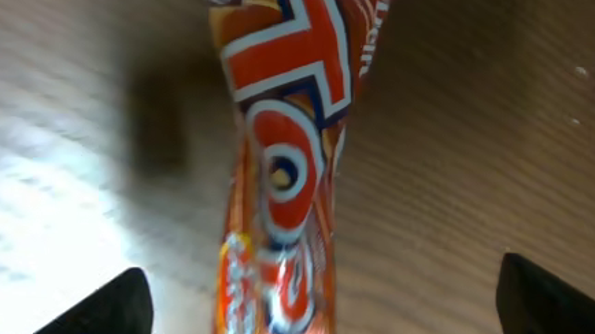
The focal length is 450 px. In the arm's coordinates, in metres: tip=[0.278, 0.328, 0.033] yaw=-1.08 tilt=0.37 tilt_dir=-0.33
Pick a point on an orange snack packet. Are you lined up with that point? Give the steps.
Orange snack packet: at (284, 169)
Where the gripper would land: (299, 274)
Gap right in the image ≈ -0.005 m
Gap up in the image ≈ 0.027 m
Image right, in the arm's axes = (cos(yaw), sin(yaw)) = (cos(-1.08), sin(-1.08)) = (0.471, -0.882)
Image up, in the arm's axes = (-sin(yaw), cos(yaw)) = (0.882, 0.471)
Move = gap right × image right + gap up × image up = -0.005 × (0.471, -0.882) + 0.027 × (0.882, 0.471) = (0.021, 0.017) m
New position = tip + move = (0.278, 0.328) + (0.021, 0.017) = (0.299, 0.345) m
Length of the move = √(0.021² + 0.017²) = 0.027 m
Lined up (within 0.02 m)? 0.027 ≥ 0.02, so no
